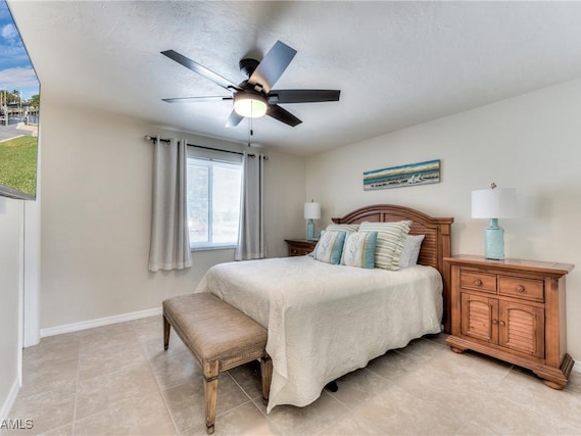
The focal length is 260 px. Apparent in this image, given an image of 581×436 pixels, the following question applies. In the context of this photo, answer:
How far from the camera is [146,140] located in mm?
3251

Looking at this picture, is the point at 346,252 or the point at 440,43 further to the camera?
the point at 346,252

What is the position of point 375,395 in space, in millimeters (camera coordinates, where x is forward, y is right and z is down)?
(1799, 589, 1234)

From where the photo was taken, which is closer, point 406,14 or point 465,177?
point 406,14

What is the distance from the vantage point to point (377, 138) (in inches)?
145

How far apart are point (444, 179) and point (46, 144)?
4.36 metres

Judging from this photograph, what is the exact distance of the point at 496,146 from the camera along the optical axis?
2590 millimetres

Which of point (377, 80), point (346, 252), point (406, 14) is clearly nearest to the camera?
point (406, 14)

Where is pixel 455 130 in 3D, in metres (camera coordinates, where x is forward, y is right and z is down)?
(2.88, 1.84, -0.98)

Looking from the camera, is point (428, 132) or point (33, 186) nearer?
point (33, 186)

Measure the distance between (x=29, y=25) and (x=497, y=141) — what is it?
12.6 ft

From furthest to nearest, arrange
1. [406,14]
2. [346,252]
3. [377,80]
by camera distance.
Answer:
1. [346,252]
2. [377,80]
3. [406,14]

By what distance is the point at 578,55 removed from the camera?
188cm

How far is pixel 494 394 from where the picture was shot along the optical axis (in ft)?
5.92

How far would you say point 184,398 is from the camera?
1762 millimetres

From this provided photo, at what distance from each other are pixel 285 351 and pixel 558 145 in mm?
2837

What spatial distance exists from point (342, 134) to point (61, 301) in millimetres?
3888

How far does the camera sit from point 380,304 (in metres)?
2.11

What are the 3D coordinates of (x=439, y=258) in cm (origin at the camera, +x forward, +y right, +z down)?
(285, 163, 45)

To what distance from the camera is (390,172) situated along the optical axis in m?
3.47

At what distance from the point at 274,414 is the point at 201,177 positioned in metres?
3.07

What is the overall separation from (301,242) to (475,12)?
3180 millimetres

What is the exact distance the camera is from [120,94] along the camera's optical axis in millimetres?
2471
